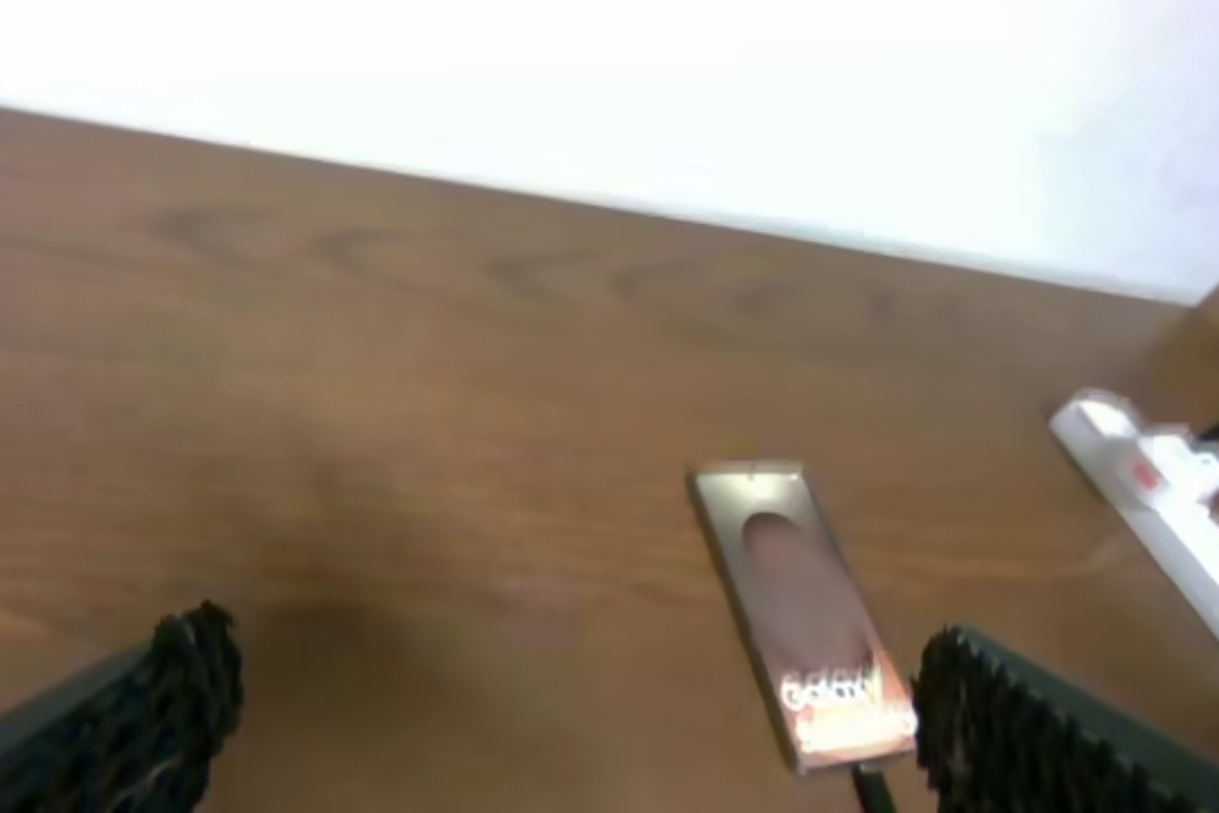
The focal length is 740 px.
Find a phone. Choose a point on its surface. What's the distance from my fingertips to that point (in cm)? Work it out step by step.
Where the fingertips would meet: pixel (572, 666), depth ≈ 9.5 cm
Phone: pixel (802, 610), depth ≈ 36.7 cm
Forward = object depth − fingertip depth = 36.7 − 9.5 = 27.2 cm
Right of the fingertips ≈ 11.2 cm
Down from the fingertips ≈ 6.9 cm
Distance = √(forward² + right² + down²) = √(27.2² + 11.2² + 6.9²) = 30.2 cm
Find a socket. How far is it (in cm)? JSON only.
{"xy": [1186, 506], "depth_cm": 50.2}
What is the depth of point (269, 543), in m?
0.32
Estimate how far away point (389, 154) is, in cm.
53.6
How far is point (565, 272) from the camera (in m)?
0.52
